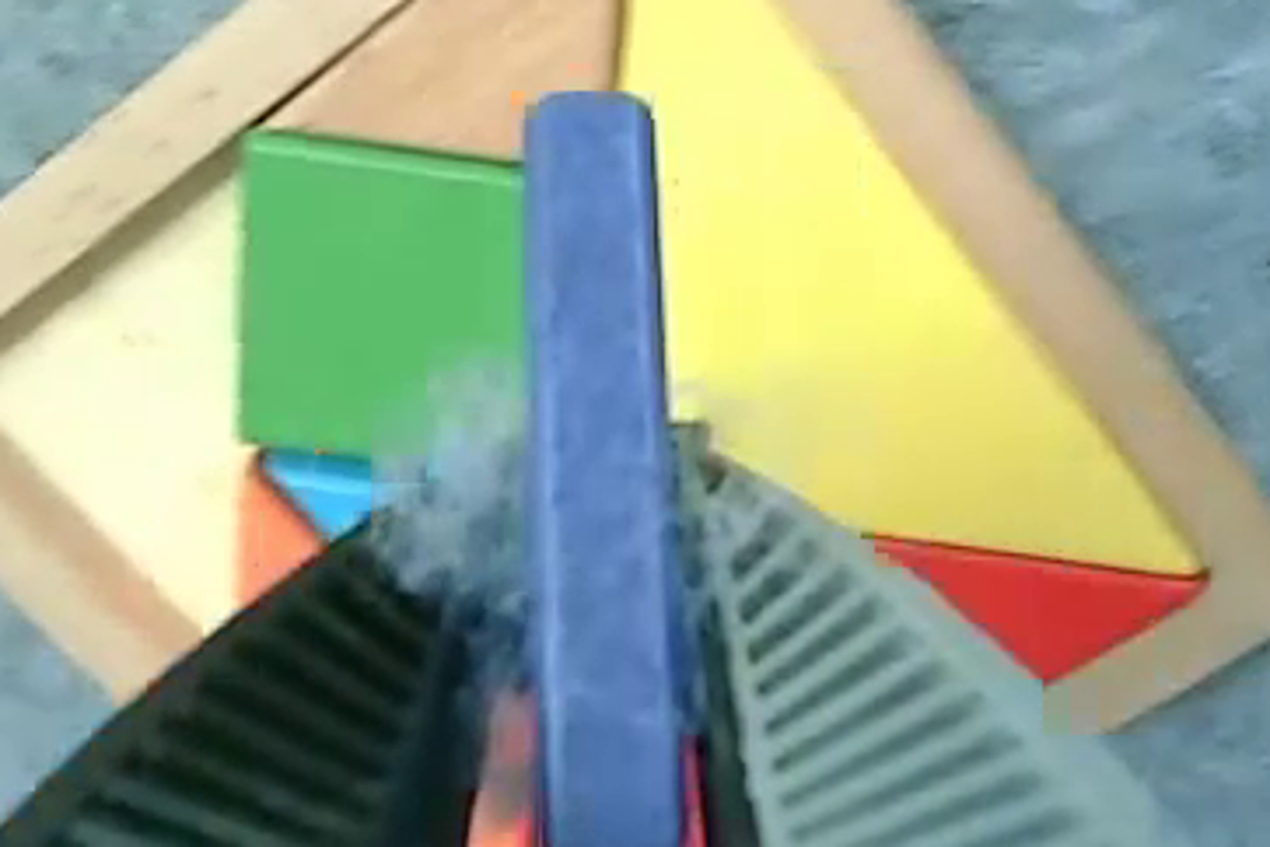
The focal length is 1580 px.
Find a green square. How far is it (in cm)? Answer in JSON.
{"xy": [383, 274], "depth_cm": 16.3}
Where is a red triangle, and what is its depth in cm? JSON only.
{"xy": [1051, 614], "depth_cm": 17.4}
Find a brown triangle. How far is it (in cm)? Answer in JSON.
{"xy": [516, 29], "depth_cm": 15.4}
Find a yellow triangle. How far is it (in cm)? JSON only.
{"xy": [841, 344], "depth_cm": 16.4}
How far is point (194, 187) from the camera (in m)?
0.167
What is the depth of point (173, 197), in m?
0.166
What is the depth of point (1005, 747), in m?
0.093
